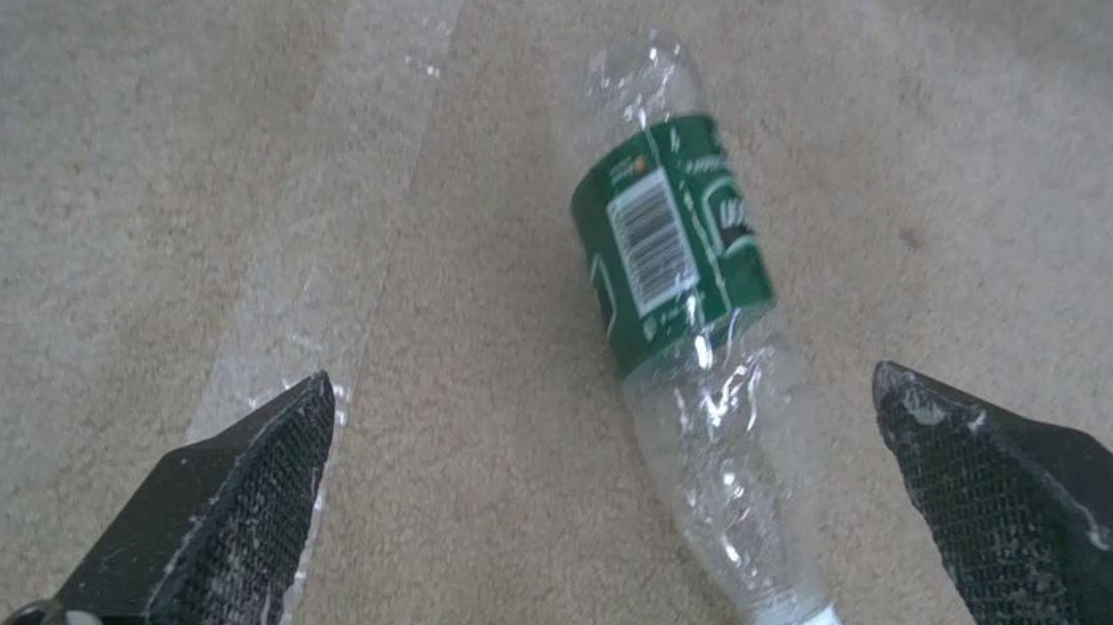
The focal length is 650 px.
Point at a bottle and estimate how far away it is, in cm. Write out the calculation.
Location: (713, 375)
Opposite edges: (625, 403), (790, 342)
Size in pixels = sqrt((790 - 625)**2 + (403 - 342)**2) = 176 px
Actual size ~ 5.7 cm
Depth = focal length * actual size / size in pixels = 650 * 5.7 / 176 = 21.1 cm
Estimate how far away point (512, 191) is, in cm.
28.2
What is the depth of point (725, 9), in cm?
35.9
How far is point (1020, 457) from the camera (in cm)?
8.8
